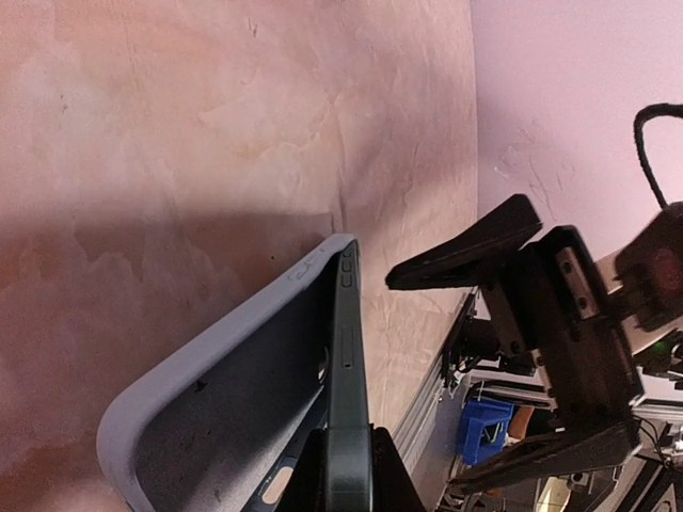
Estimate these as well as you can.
Question: Not the pixel distance, the real one: how far is the spot at (557, 182) from the spot at (447, 118)? Report lengths in mm. Roughly is fine. Just the number.
Answer: 352

Question: Could you figure out which of the spot at (110, 370) and the spot at (428, 259) is farther away?
Answer: spot at (428, 259)

Question: Estimate the distance between the camera and the spot at (557, 182). Report lengths in mm. Roughly is fine. Just the number.
Answer: 606

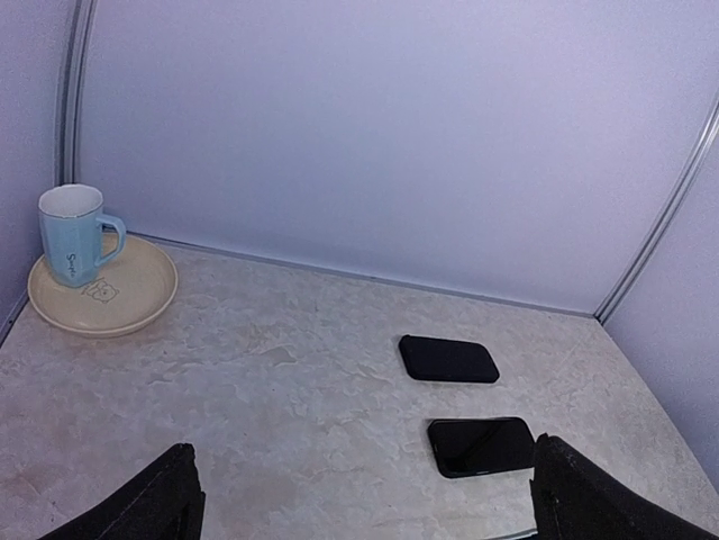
Question: Not the pixel distance, the real one: how far is the spot at (630, 451) from the spot at (301, 178)? Report lengths in mm. Roughly is fine. Just the number.
Answer: 685

Question: Could you figure out which of the spot at (301, 178) and the spot at (573, 298) is farther away?
Answer: spot at (573, 298)

Question: Estimate the distance between the camera and the spot at (470, 252). Report lengths in mm. Roughly is fine. Just the number.
Answer: 712

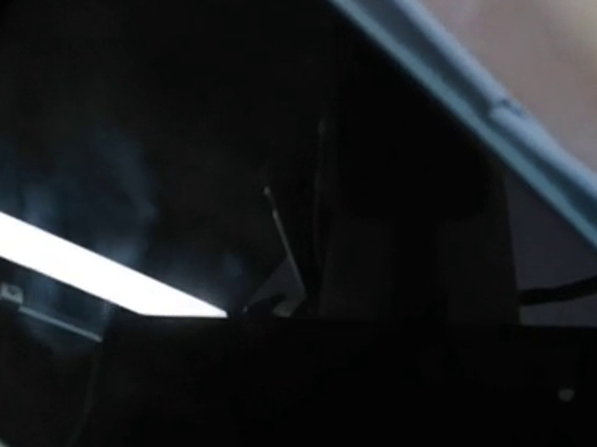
Question: Not the pixel distance, the real one: how far is the spot at (65, 149) from the spot at (379, 314)? Report lengths in mm. Roughly is fine. Just the number.
Answer: 40

Question: Estimate the distance between the camera and the spot at (379, 314). Report lengths in mm. Roughly is fine. Just the number.
Answer: 87

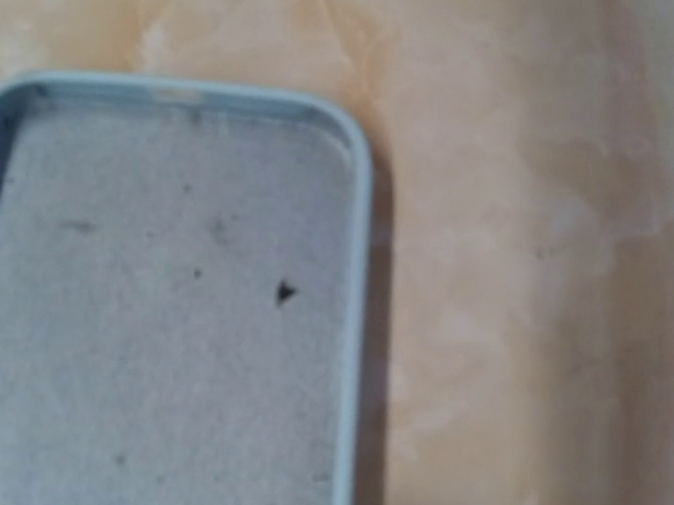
Question: Not the pixel distance, the real one: how far is the spot at (425, 94) from the spot at (645, 343)? Report lengths in mm. Roughly is fine. Just the number.
Answer: 67

Question: Estimate the distance between the camera and the spot at (465, 92). Report lengths in mm. Roughly is fine. Just the number.
Answer: 130

